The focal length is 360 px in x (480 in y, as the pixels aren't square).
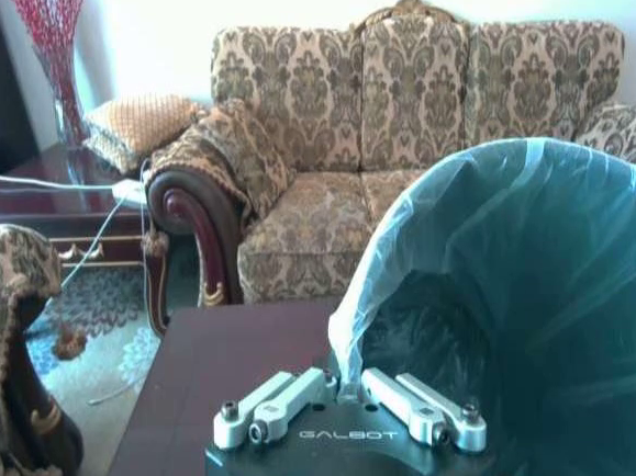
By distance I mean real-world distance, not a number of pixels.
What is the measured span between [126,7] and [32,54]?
23.24 inches

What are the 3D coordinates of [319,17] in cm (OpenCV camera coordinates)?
(0.7, -89.8, 194.3)

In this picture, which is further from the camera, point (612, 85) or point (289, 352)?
point (612, 85)

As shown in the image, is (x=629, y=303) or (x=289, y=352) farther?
(x=289, y=352)

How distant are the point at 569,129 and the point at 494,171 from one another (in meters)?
1.96

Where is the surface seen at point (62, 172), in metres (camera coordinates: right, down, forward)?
(-1.231, -0.235, 1.716)

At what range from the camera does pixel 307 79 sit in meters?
1.75

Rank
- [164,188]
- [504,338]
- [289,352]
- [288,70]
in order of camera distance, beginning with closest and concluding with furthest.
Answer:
[504,338]
[289,352]
[164,188]
[288,70]

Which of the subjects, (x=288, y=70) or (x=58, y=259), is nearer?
(x=58, y=259)

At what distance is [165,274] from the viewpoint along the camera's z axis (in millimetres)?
1490

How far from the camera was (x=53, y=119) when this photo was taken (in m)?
2.08

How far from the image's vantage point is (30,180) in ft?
5.25

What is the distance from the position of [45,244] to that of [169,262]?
49.9 cm

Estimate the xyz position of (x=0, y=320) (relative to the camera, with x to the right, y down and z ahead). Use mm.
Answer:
(-754, 148, 843)

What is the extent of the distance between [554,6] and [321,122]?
138.3 cm

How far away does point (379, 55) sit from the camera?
175.5 cm

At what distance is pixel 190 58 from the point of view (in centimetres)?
199.4

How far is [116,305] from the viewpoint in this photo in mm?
1752

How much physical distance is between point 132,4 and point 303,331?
5.796 feet

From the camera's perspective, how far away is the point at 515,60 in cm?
173.5

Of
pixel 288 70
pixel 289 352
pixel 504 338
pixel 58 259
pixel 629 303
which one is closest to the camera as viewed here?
pixel 629 303

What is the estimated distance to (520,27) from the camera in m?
1.75

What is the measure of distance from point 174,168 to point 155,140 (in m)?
0.41
